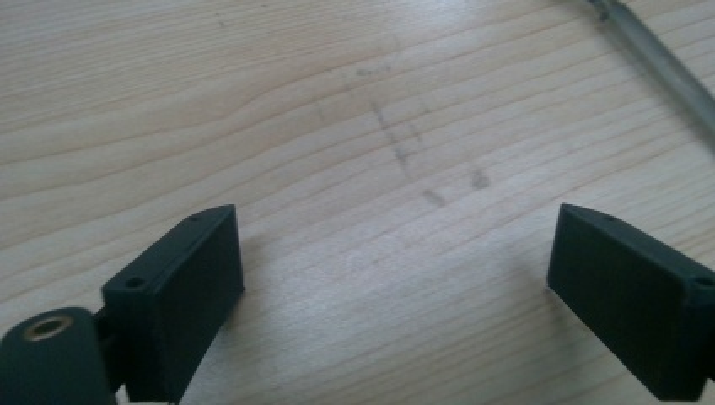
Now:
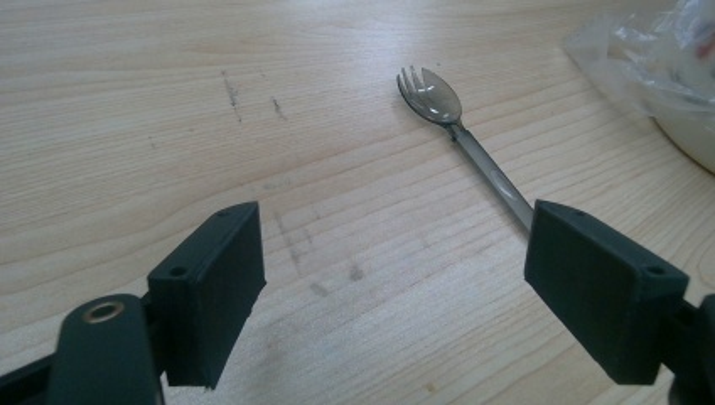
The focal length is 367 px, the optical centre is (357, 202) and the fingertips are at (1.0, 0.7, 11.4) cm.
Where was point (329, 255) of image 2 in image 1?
[444, 157]
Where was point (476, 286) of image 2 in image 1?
[641, 204]
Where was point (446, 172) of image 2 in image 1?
[592, 61]
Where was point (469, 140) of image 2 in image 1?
[625, 20]
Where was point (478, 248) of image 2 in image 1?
[640, 158]
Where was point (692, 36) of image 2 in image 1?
out of view
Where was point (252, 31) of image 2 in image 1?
out of view
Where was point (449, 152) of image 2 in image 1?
[595, 36]
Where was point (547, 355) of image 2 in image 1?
out of view
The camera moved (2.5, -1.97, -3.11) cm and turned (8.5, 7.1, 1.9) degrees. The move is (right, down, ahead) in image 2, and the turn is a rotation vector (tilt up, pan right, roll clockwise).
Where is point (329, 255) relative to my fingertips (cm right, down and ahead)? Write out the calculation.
Same point in image 1: (444, 157)
Lens distortion: small
Without the rotation = (444, 157) rotated by (-8.5, -7.1, -1.9) degrees = (396, 210)
Disparity in x = 396 - 329 = 67 px
Pixels from centre = 396 - 357 = 39 px
Depth = (focal length * move right - pixels from centre * move ahead) / disparity = (367 * 2.5 - 39 * (-3.11)) / 67 = (917.5 - (-121.29)) / 67 = 1038.79 / 67 = 15.5 cm
Right of the camera = (x - centre x) * depth / focal length = (329 - 357) * 15.5 / 367 = -1.2 cm
Down from the camera = (y - centre y) * depth / focal length = (255 - 202) * 15.5 / 367 = 2.2 cm
Offset = (right, down, depth) - fingertips = (-1.2, 2.2, 15.5) - (1.0, 0.7, 11.4) = (-2.2, 1.5, 4.1) cm
Between the fingers? no
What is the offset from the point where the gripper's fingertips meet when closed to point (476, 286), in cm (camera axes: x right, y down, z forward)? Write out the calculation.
Same point in image 1: (641, 204)
Lens distortion: small
Without the rotation = (641, 204) rotated by (-8.5, -7.1, -1.9) degrees = (577, 248)
Disparity in x = 577 - 476 = 101 px
Pixels from centre = 577 - 357 = 220 px
Depth = (focal length * move right - pixels from centre * move ahead) / disparity = (367 * 2.5 - 220 * (-3.11)) / 101 = (917.5 - (-684.2)) / 101 = 1601.7 / 101 = 15.9 cm
Right of the camera = (x - centre x) * depth / focal length = (476 - 357) * 15.9 / 367 = 5.2 cm
Down from the camera = (y - centre y) * depth / focal length = (286 - 202) * 15.9 / 367 = 3.6 cm
Offset = (right, down, depth) - fingertips = (5.2, 3.6, 15.9) - (1.0, 0.7, 11.4) = (4.2, 2.9, 4.5) cm
Between the fingers? no
